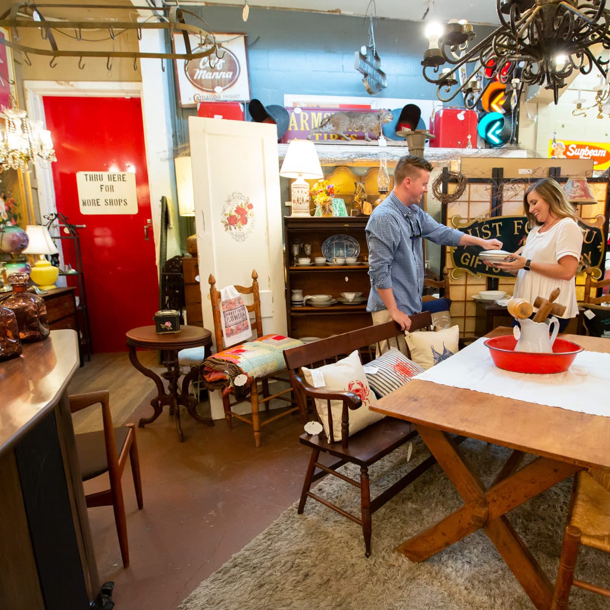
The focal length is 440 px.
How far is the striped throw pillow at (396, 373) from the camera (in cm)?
235.5
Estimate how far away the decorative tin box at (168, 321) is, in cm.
316.6
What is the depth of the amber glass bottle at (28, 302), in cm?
155.5
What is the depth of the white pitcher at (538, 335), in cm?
193.7
